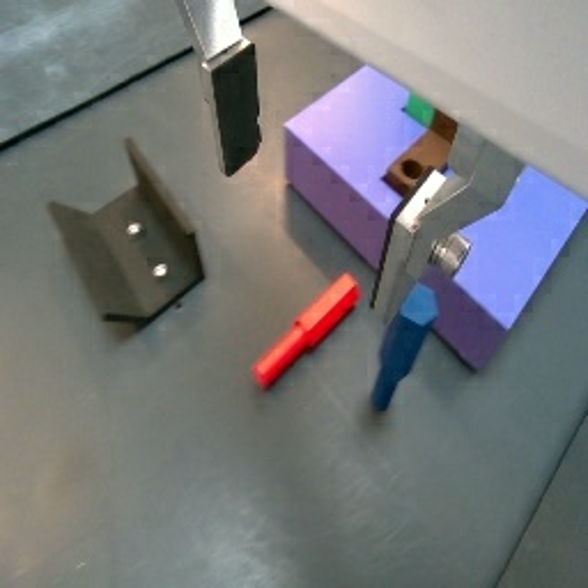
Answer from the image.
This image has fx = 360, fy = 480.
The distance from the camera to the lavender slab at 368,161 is 31.7 cm.
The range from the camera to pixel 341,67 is 48.2 cm.
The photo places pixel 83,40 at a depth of 43.8 cm.
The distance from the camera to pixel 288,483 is 25.1 cm.
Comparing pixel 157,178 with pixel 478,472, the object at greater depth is pixel 157,178.
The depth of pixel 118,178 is 38.7 cm.
